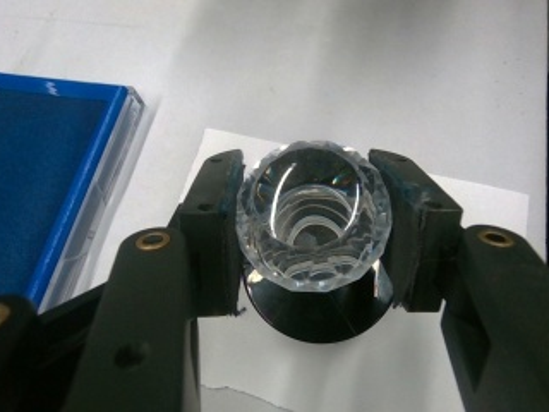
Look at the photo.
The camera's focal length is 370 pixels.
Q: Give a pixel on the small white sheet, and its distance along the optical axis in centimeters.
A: <472, 215>, 14.8 cm
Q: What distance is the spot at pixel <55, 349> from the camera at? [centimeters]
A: 6.3 cm
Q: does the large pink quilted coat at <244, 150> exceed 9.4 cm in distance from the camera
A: The camera can't see the large pink quilted coat from here.
